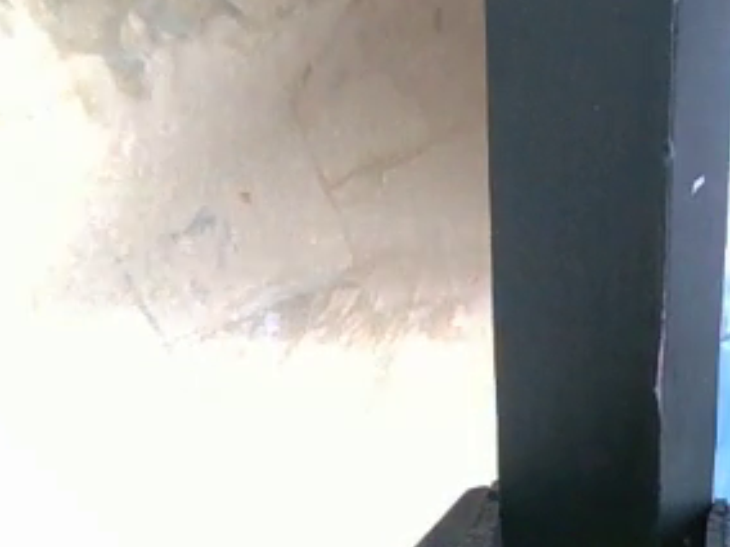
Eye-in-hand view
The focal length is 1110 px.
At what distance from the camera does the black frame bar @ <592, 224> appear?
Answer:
0.112 m
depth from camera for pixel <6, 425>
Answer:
0.228 m
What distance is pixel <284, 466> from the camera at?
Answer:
0.263 m
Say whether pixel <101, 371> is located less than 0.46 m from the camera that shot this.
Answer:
yep
